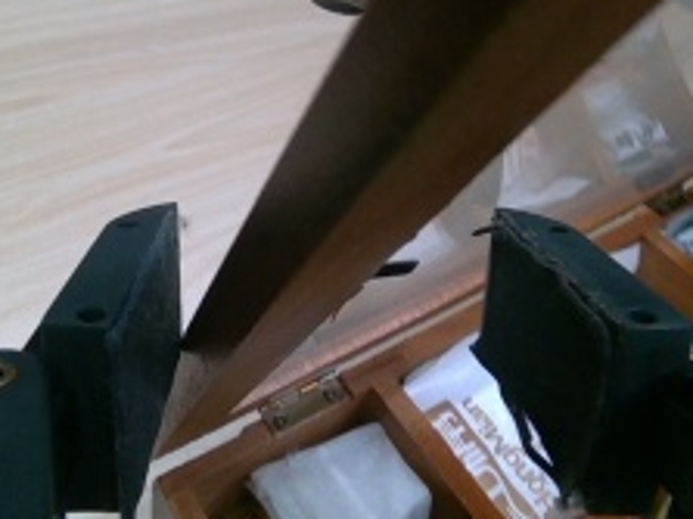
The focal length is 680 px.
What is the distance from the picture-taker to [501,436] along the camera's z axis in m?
0.205

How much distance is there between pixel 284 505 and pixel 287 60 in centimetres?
26.4

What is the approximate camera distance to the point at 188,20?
37.2 centimetres

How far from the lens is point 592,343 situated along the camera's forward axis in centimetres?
7.9

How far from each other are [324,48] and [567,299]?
12.81 inches

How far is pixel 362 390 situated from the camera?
0.607 feet

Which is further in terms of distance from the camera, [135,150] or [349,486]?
[135,150]

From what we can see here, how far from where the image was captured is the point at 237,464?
16.6 cm

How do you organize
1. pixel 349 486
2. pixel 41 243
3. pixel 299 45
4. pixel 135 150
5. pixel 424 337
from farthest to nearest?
pixel 299 45 → pixel 135 150 → pixel 41 243 → pixel 424 337 → pixel 349 486

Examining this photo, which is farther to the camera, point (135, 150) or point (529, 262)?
point (135, 150)

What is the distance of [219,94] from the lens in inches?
13.15

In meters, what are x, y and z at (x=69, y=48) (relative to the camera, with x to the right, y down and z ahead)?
(-0.144, -0.110, 0.332)

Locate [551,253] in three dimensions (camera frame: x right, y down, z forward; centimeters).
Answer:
(2.6, -0.1, 9.1)

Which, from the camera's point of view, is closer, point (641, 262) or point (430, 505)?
point (430, 505)

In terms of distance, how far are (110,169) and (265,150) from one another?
0.073m

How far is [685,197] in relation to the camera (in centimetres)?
27.2

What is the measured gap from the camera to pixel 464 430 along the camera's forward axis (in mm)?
202

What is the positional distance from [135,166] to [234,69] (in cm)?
9.2

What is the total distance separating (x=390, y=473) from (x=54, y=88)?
244 mm

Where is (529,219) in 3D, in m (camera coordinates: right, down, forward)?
(0.026, -0.006, 0.102)

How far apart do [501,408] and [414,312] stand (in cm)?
4.0

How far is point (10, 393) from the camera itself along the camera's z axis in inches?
2.52

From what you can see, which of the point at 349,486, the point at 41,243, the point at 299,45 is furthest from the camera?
the point at 299,45
